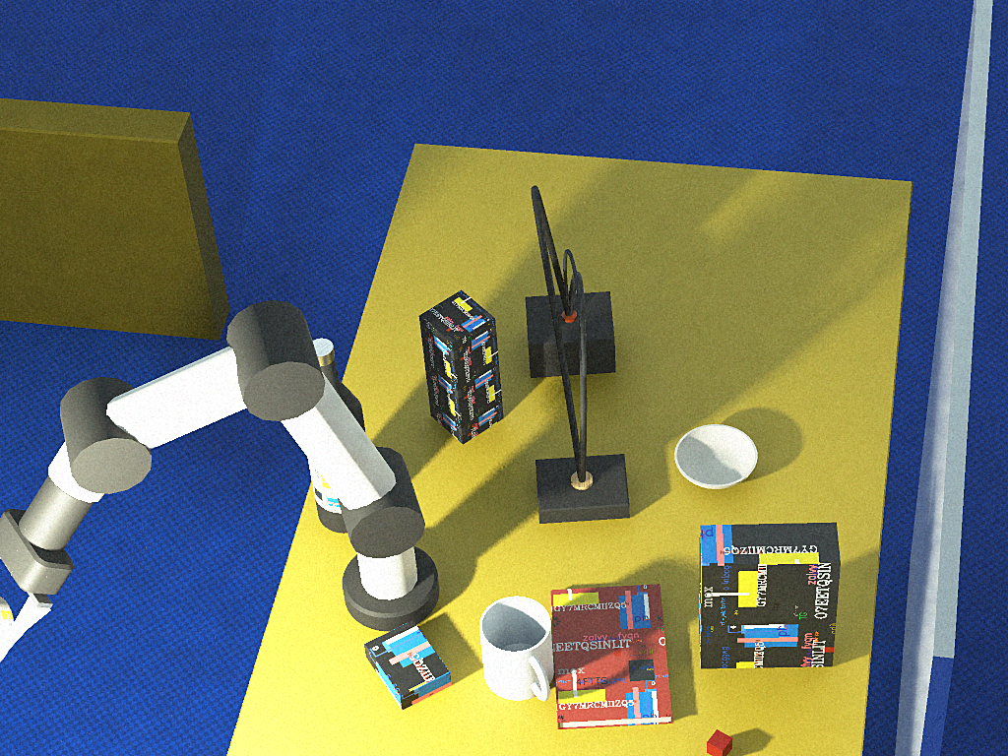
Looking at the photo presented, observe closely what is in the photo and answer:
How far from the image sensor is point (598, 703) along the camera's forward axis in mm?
2721

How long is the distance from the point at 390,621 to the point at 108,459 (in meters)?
0.433

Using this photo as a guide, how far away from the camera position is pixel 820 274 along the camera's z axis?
3209 mm

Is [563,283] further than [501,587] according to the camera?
Yes

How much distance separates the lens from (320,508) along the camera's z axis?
9.597 ft

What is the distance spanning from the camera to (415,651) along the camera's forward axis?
277.1cm

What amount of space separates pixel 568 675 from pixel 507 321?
613mm

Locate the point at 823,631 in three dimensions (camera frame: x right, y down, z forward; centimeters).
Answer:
(37.3, 29.6, 270.5)

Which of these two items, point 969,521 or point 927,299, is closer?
point 969,521

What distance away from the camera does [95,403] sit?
259.2 cm

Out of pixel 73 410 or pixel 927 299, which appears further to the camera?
pixel 927 299

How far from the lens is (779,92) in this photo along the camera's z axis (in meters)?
4.823

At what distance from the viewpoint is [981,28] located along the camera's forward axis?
289.6 centimetres

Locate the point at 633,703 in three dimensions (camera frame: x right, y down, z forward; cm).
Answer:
(15.2, 38.2, 271.8)

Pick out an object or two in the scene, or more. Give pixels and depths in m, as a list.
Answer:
- mug (517, 649): 2.795 m
- bowl (716, 456): 2.987 m

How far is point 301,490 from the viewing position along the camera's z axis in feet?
13.610

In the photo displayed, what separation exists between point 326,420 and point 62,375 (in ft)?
6.297

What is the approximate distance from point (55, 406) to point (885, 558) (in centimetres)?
155.4
